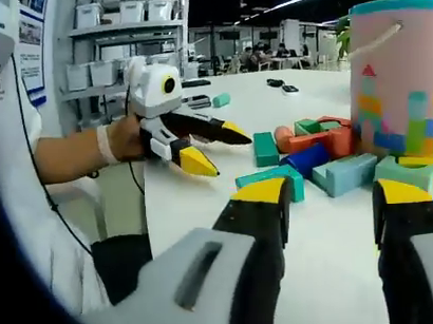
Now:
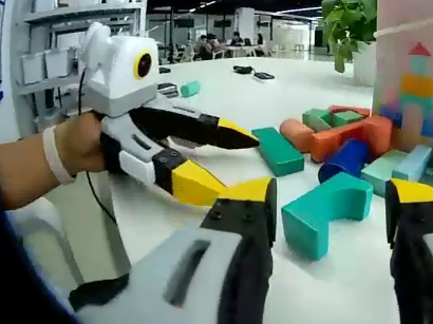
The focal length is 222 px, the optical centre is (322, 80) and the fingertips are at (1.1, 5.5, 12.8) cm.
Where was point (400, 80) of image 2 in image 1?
[358, 98]
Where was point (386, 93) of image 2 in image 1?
[353, 108]
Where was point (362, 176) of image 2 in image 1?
[312, 172]
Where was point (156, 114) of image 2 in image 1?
[180, 118]
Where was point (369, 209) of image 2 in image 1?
[304, 194]
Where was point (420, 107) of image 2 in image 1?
[371, 121]
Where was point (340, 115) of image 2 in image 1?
[323, 125]
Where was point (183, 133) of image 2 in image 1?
[200, 132]
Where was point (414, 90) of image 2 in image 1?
[366, 106]
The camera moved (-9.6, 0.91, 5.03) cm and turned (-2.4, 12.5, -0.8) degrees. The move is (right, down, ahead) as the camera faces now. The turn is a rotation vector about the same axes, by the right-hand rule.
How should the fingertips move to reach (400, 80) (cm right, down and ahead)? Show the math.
Match in image 1: (358, 98)
Lens distortion: small
With the camera's turn undone = (358, 98) rotated by (2.4, -12.5, 0.8) degrees = (309, 89)
Shift in x = 309 − 400 = -91 px
Pixels from centre = 309 − 322 = -13 px
Depth = (focal length × move right − pixels from centre × move ahead) / shift = (222 × (-9.6) − (-13) × 5.03) / (-91) = (-2131.2 − (-65.39)) / (-91) = -2065.81 / (-91) = 22.7 cm
Right of the camera ≈ 8.3 cm
Down from the camera ≈ 0.0 cm
From the fingertips = (right, down, depth) − fingertips = (8.3, 0.0, 22.7) − (1.1, 5.5, 12.8) = (7.2, -5.5, 9.9) cm
Between the fingers? no
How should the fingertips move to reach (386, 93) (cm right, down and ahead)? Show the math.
Match in image 1: (353, 108)
Lens distortion: small
With the camera's turn undone = (353, 108) rotated by (2.4, -12.5, 0.8) degrees = (304, 99)
Shift in x = 304 − 386 = -82 px
Pixels from centre = 304 − 322 = -18 px
Depth = (focal length × move right − pixels from centre × move ahead) / shift = (222 × (-9.6) − (-18) × 5.03) / (-82) = (-2131.2 − (-90.54)) / (-82) = -2040.66 / (-82) = 24.9 cm
Right of the camera = (x − centre x) × depth / focal length = (386 − 322) × 24.9 / 222 = 7.2 cm
Down from the camera = (y − centre y) × depth / focal length = (93 − 80) × 24.9 / 222 = 1.5 cm
From the fingertips = (right, down, depth) − fingertips = (7.2, 1.5, 24.9) − (1.1, 5.5, 12.8) = (6.1, -4.0, 12.1) cm
Between the fingers? no
